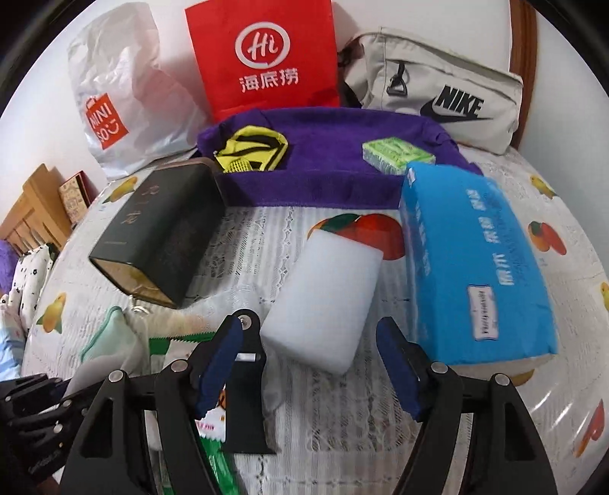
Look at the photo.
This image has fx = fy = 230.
Between the spot at pixel (235, 413) and the spot at pixel (306, 368), the one lying at greater depth is the spot at pixel (306, 368).
The z-distance from the camera to the spot at pixel (248, 346) is 13.4 centimeters.
The camera sees the spot at pixel (222, 300) at a depth of 16.6 centimeters.
Between the spot at pixel (346, 312) and the spot at pixel (185, 320), the more distant from the lens is the spot at pixel (185, 320).
